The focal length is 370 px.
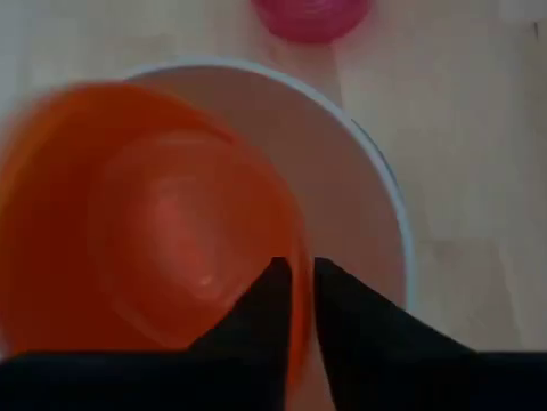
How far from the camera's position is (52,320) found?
13.9cm

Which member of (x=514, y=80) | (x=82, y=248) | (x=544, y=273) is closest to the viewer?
(x=82, y=248)

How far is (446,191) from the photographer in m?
0.264

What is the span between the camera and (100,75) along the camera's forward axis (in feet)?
1.031

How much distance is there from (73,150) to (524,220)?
0.278 m

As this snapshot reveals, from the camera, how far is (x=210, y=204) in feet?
0.474

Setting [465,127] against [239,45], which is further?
[239,45]

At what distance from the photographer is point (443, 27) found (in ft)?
0.935

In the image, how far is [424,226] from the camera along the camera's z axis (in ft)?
0.860

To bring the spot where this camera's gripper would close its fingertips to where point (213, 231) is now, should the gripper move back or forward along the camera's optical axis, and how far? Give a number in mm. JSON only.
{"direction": "forward", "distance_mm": 35}

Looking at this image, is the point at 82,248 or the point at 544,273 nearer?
the point at 82,248

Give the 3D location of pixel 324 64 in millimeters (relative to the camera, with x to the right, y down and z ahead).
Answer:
(40, -111, 291)

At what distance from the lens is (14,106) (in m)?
0.320

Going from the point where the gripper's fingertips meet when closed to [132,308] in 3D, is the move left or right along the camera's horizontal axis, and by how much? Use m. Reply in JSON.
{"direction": "left", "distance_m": 0.067}

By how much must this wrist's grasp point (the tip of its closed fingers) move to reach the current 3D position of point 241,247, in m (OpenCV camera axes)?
(-0.022, -0.004, 0.033)

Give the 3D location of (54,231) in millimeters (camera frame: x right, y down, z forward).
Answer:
(-87, 10, 145)

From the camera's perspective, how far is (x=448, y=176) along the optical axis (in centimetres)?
26.6

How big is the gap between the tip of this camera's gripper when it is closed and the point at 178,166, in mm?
69

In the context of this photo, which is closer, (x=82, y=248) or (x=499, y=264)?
(x=82, y=248)

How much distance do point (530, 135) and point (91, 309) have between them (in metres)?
0.298

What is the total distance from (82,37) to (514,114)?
0.358 meters

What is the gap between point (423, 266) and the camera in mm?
258

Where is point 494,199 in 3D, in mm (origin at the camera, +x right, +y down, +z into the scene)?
(156, -4, 260)

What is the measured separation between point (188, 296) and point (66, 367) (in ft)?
0.377

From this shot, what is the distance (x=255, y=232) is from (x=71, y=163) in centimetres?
7.5

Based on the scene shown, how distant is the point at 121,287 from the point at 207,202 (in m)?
0.051

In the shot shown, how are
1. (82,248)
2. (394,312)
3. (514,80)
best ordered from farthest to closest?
(514,80)
(82,248)
(394,312)
